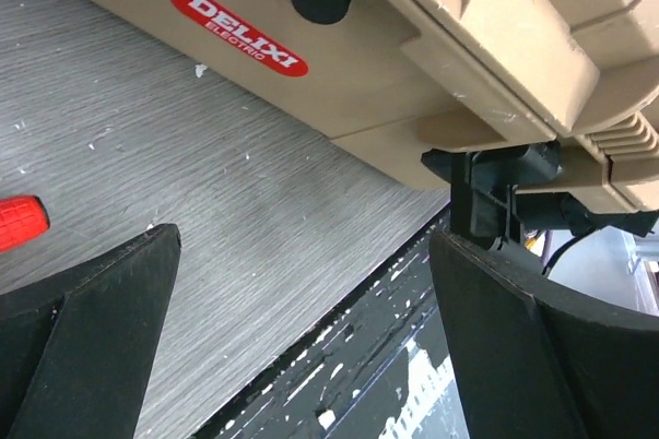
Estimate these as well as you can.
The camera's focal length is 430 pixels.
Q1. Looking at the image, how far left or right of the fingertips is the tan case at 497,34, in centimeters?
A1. right by 6.3 centimeters

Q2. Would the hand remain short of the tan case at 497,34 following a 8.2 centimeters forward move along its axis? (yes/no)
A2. no

